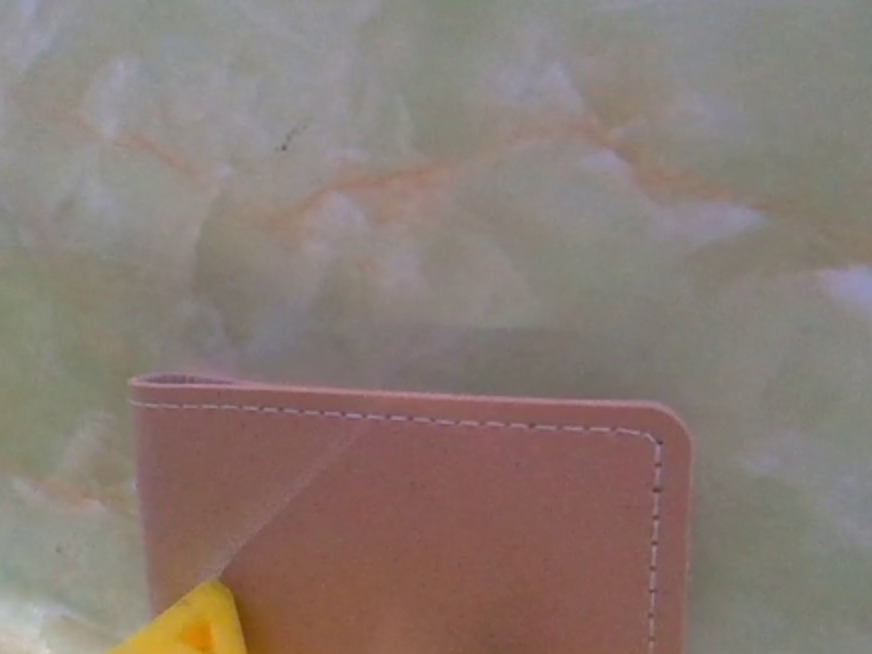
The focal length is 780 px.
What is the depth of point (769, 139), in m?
0.09
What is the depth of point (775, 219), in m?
0.09
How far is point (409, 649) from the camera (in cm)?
10.6
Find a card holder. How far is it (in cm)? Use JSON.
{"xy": [387, 533], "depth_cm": 10.4}
